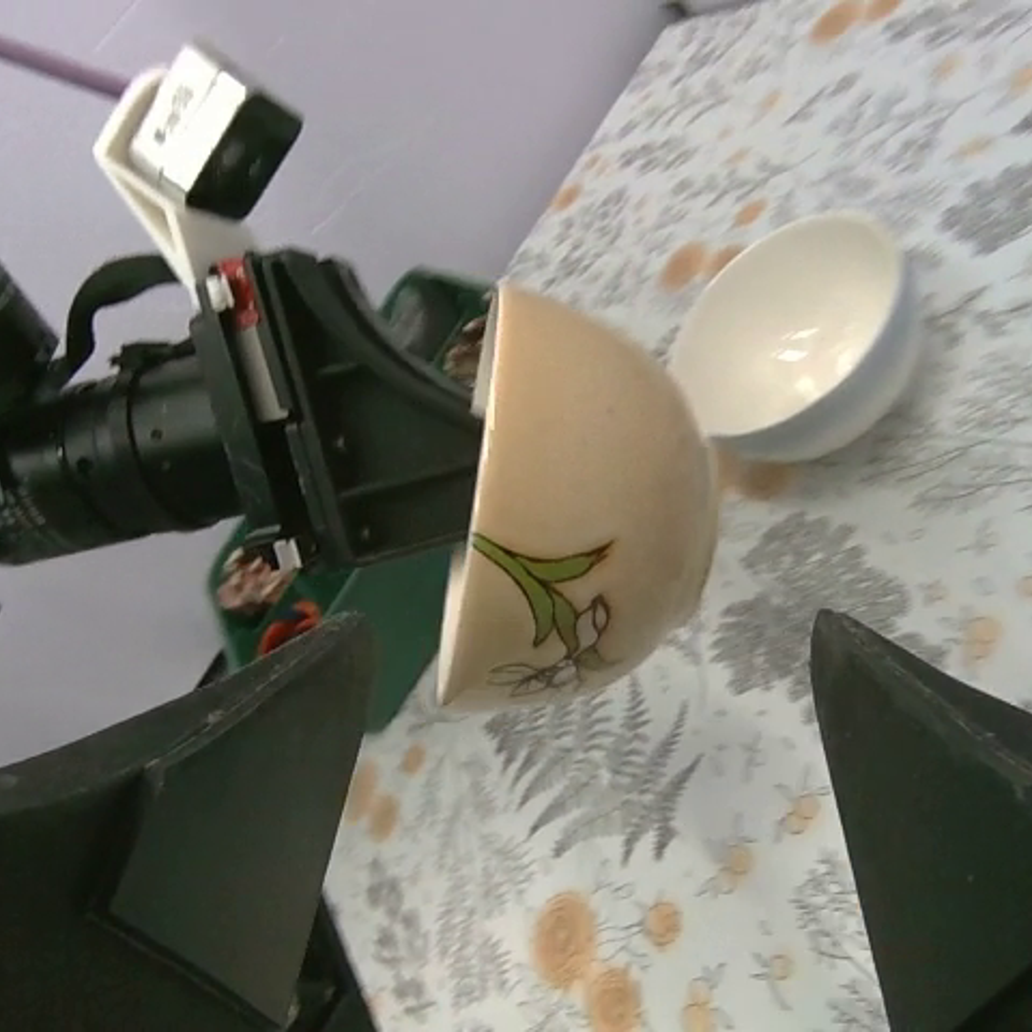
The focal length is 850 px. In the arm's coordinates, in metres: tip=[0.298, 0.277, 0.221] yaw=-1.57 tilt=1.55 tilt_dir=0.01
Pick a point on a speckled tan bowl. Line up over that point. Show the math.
Speckled tan bowl: at (585, 560)
Spot straight below the gripper: (1023, 884)
Gap right in the picture ≈ -0.017 m
Gap up in the picture ≈ 0.033 m
Picture right, in the arm's axes = (cos(yaw), sin(yaw)) = (cos(-1.57), sin(-1.57)) = (0.001, -1.000)
Picture up, in the arm's axes = (-sin(yaw), cos(yaw)) = (1.000, 0.001)
Move = gap right × picture right + gap up × picture up = -0.017 × (0.001, -1.000) + 0.033 × (1.000, 0.001) = (0.033, 0.017) m
Goal = tip + move = (0.298, 0.277) + (0.033, 0.017) = (0.331, 0.294) m
Length of the move = √(0.033² + 0.017²) = 0.037 m
Already lined up (within 0.02 m)? 0.037 ≥ 0.02, so no
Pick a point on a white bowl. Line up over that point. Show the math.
White bowl: at (796, 349)
Spot straight below the gripper: (1023, 884)
Gap right in the picture ≈ -0.025 m
Gap up in the picture ≈ 0.258 m
Picture right, in the arm's axes = (cos(yaw), sin(yaw)) = (cos(-1.57), sin(-1.57)) = (0.001, -1.000)
Picture up, in the arm's axes = (-sin(yaw), cos(yaw)) = (1.000, 0.001)
Move = gap right × picture right + gap up × picture up = -0.025 × (0.001, -1.000) + 0.258 × (1.000, 0.001) = (0.258, 0.025) m
Goal = tip + move = (0.298, 0.277) + (0.258, 0.025) = (0.556, 0.302) m
Length of the move = √(0.258² + 0.025²) = 0.259 m
Already lined up (within 0.02 m)? 0.259 ≥ 0.02, so no
